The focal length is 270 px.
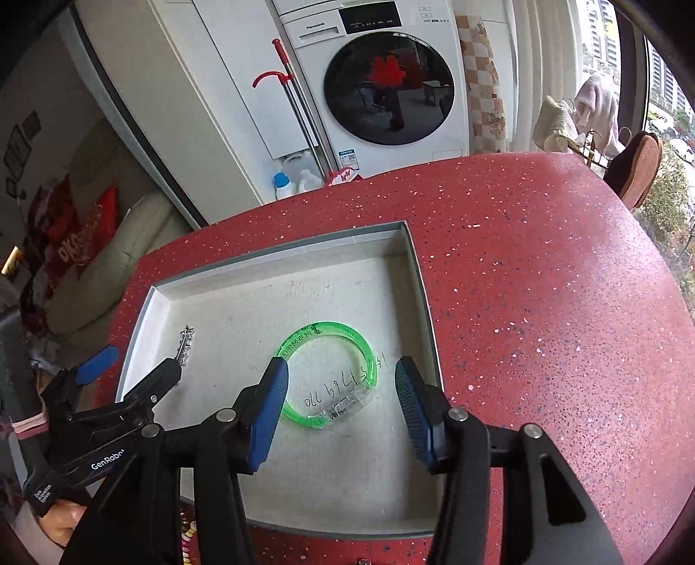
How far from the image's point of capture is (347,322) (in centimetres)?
20.3

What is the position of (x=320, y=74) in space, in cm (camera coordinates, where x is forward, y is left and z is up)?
(71.5, 7.0, 80.2)

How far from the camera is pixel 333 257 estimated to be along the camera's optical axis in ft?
0.765

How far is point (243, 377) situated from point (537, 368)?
22.4 centimetres

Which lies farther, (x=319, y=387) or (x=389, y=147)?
(x=389, y=147)

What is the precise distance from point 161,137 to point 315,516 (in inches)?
39.81

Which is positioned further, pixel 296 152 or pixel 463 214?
pixel 296 152

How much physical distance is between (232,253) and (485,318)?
0.927 ft

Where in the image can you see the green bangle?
(332, 374)

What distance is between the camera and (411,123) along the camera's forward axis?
34.61 inches

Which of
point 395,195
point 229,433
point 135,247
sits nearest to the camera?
point 229,433

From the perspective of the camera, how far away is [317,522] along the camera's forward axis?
12.7 cm

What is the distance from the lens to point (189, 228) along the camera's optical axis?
41.13 inches

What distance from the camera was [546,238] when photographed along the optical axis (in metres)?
0.192

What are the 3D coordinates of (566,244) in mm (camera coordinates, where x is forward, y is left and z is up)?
(182, -214, 50)

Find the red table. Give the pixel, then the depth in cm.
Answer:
(543, 270), 17.8 cm

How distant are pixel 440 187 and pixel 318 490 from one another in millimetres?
305

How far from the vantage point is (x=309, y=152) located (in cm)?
105.4

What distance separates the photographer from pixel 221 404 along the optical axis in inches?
7.60
